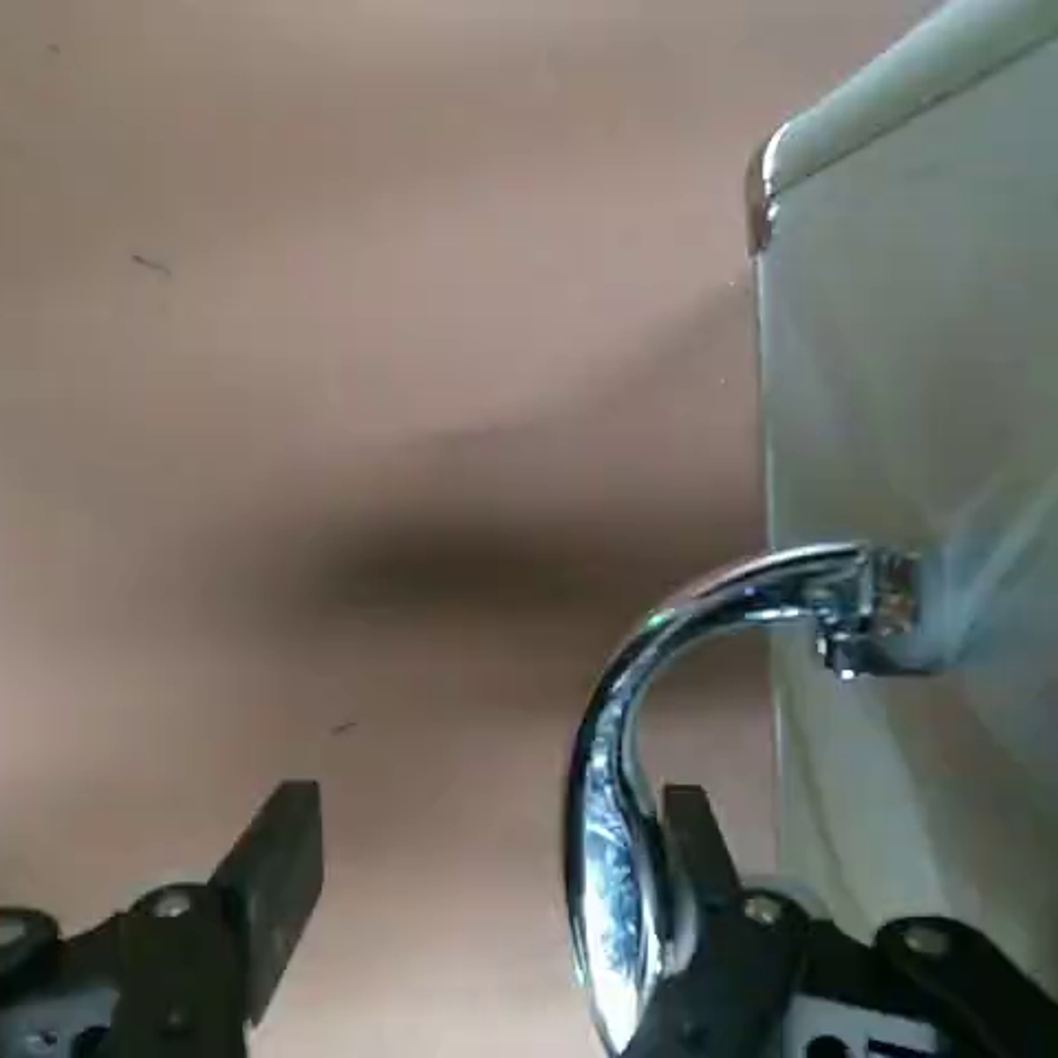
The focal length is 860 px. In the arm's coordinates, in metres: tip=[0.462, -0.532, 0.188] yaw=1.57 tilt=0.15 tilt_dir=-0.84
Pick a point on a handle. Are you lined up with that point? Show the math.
Handle: pixel (609, 821)
Going straight down, the gripper lands at: (576, 564)
Offset right in the picture ≈ 0.022 m
Offset up in the picture ≈ 0.013 m (as if seen from straight overhead; perspective puts the point's pixel below the landing spot)
Picture right, in the arm's axes = (cos(yaw), sin(yaw)) = (cos(1.57), sin(1.57)) = (0.001, 1.000)
Picture up, in the arm's axes = (-sin(yaw), cos(yaw)) = (-1.000, 0.001)
Move = offset right × picture right + offset up × picture up = 0.022 × (0.001, 1.000) + 0.013 × (-1.000, 0.001) = (-0.013, 0.022) m
Target = tip + move = (0.462, -0.532) + (-0.013, 0.022) = (0.449, -0.510) m
Distance to move = √((-0.013)² + 0.022²) = 0.026 m
Lined up (within 0.02 m)? 0.026 ≥ 0.02, so no
